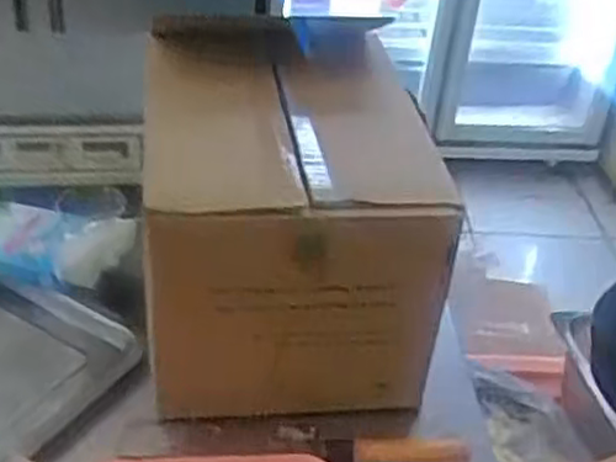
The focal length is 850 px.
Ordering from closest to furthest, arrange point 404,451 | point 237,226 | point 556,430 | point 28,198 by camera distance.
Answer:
1. point 237,226
2. point 404,451
3. point 28,198
4. point 556,430

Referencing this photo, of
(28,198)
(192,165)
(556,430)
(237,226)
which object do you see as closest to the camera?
(237,226)

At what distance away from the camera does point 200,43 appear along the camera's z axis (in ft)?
2.752

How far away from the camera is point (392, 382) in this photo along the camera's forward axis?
785mm

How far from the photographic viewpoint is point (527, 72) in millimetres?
2331

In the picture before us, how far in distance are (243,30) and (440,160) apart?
5.565 feet

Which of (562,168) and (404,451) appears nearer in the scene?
(404,451)

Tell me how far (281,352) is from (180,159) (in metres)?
0.244

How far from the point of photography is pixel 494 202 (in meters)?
2.414

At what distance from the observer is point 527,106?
2433mm

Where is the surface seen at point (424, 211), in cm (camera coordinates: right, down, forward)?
(9.2, -1.6, 67.4)

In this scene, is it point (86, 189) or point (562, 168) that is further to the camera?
point (562, 168)

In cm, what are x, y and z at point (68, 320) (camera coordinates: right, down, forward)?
(-24.3, 9.1, 86.0)

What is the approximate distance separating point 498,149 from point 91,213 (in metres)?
1.680

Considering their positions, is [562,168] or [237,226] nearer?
[237,226]

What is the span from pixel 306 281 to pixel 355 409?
0.166 m

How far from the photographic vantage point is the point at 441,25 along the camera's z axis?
2089 mm

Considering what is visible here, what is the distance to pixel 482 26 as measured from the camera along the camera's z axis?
2192 mm

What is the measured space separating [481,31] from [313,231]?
65.89 inches

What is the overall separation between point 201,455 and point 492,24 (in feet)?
5.684

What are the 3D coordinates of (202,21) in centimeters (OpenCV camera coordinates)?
(-10.2, -20.2, 81.2)

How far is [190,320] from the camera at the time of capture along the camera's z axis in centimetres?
70.8

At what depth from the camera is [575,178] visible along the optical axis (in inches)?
98.34
